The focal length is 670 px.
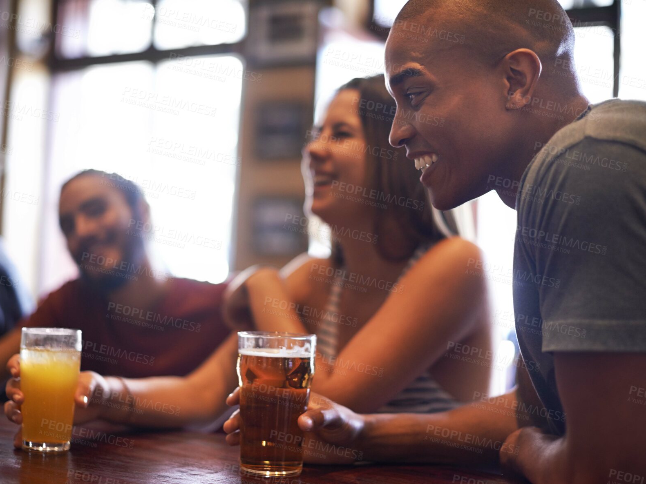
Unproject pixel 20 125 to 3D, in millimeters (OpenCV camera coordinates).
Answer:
(-2833, -1093, 6260)

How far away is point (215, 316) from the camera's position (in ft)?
6.52

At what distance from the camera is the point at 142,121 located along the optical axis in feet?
19.7

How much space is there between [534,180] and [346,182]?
78 cm

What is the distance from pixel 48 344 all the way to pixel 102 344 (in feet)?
3.01

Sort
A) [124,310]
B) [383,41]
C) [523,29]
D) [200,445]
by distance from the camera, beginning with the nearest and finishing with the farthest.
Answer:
[523,29] → [200,445] → [124,310] → [383,41]

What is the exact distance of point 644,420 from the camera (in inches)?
28.2

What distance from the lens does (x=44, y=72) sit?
6393mm

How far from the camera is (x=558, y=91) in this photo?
37.5 inches

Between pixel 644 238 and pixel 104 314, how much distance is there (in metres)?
1.66

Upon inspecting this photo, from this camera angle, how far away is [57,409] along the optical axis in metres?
1.06

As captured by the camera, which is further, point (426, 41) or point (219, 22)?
point (219, 22)

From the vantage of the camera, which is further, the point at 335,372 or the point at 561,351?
the point at 335,372

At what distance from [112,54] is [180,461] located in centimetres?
578

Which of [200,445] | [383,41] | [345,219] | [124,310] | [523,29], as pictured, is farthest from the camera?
[383,41]

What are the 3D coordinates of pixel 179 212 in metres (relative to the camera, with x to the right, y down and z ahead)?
(-1.21, -0.25, 5.64)

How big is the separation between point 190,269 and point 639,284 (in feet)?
16.4

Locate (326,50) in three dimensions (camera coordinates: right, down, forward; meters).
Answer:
(0.03, -1.41, 4.91)

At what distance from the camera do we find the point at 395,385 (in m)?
1.26

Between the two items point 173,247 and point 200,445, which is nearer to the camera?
point 200,445

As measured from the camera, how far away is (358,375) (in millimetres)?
1239

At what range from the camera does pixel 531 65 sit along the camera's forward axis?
0.93 m

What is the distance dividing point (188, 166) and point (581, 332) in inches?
205
